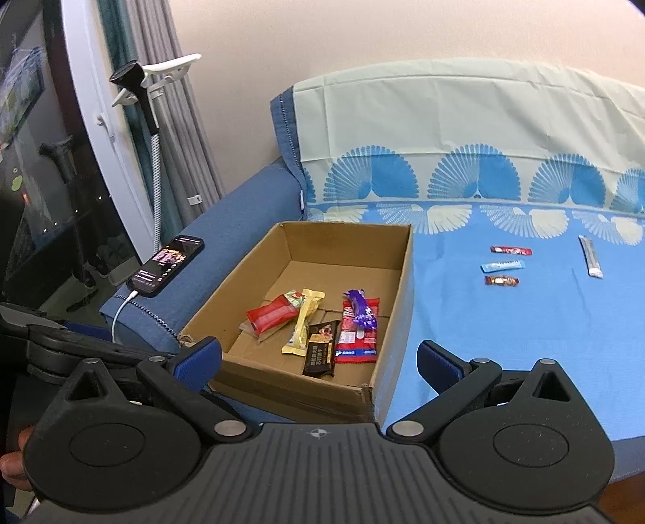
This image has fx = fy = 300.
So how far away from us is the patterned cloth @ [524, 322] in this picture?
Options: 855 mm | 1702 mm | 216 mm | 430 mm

430 mm

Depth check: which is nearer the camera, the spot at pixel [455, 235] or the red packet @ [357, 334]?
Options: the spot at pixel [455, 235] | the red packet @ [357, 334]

the red packet @ [357, 334]

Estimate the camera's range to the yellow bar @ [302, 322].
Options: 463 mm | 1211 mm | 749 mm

463 mm

